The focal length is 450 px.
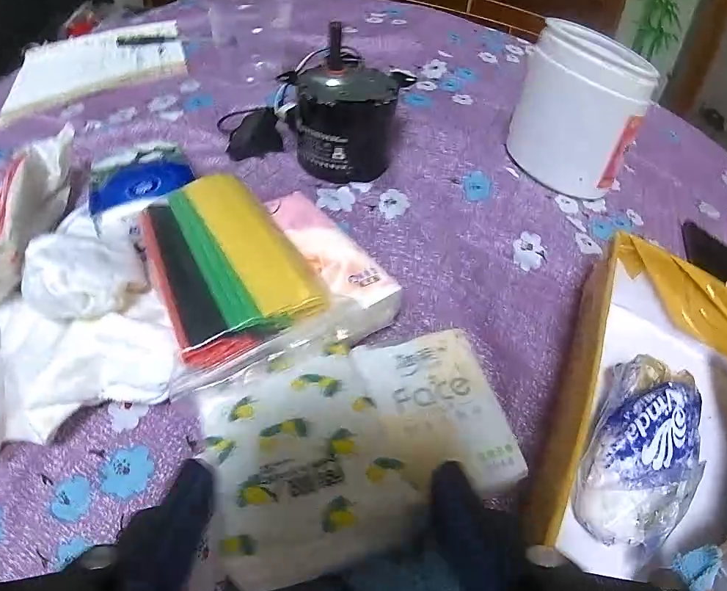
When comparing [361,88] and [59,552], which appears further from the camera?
[361,88]

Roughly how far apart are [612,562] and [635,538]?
1.6cm

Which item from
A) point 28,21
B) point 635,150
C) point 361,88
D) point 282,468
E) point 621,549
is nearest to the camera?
point 282,468

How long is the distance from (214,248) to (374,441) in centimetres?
8.9

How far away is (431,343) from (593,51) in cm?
20.4

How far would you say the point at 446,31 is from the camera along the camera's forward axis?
462 millimetres

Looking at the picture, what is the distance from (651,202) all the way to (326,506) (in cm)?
34.5

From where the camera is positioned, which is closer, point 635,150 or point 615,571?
point 615,571

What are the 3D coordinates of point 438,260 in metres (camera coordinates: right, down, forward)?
(0.036, -0.017, 0.216)

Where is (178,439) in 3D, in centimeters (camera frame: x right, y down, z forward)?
(-6.6, 5.1, 14.7)

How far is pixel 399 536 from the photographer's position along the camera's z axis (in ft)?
0.325

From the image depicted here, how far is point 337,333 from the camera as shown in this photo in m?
0.160

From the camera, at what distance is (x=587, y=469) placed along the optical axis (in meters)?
0.140

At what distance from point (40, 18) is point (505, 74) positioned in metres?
1.289

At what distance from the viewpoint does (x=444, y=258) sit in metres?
0.218

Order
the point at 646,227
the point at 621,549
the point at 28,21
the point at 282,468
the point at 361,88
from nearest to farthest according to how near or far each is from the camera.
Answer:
the point at 282,468 → the point at 621,549 → the point at 361,88 → the point at 646,227 → the point at 28,21

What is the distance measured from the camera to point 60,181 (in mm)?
207

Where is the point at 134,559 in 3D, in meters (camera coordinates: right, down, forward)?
(-0.042, 0.048, 0.066)

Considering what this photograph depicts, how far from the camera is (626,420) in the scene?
0.141 meters

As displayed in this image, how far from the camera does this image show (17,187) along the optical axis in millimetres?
167

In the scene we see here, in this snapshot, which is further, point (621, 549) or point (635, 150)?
point (635, 150)

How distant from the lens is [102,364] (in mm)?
139

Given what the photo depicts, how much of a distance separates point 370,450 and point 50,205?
0.692ft
